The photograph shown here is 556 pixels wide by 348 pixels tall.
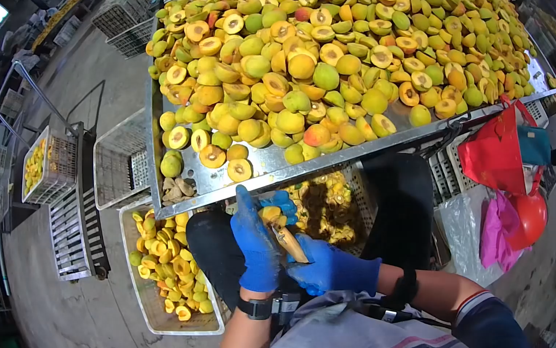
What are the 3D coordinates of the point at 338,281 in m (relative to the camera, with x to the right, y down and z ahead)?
(0.083, 0.147, 0.274)

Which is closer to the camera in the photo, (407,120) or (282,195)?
(282,195)

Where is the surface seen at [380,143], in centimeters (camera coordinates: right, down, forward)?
(23.0, -6.9, 46.3)

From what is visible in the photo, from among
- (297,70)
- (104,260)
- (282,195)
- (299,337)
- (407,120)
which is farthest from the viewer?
(104,260)

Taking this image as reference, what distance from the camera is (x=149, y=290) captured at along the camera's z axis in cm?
73.1

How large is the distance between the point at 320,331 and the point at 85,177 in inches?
74.88

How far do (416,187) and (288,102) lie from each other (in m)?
0.319

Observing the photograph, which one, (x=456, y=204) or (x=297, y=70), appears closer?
(x=297, y=70)

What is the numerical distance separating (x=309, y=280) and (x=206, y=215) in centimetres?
27.8

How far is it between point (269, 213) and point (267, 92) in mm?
314

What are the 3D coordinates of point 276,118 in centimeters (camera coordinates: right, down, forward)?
(-0.3, -12.7, 50.3)

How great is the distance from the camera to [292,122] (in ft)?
1.550

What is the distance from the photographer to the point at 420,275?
24.7 centimetres

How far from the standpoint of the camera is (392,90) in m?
0.507

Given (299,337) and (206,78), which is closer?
(299,337)

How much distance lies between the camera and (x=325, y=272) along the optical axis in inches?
11.16

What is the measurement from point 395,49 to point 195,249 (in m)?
0.716

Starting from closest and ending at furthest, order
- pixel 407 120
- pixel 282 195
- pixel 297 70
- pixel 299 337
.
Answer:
pixel 299 337 → pixel 282 195 → pixel 297 70 → pixel 407 120

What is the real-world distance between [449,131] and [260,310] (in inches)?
24.38

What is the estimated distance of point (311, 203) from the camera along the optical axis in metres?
0.840

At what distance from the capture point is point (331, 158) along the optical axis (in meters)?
0.479

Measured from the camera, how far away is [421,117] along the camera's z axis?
0.495 meters

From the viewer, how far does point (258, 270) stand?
300mm
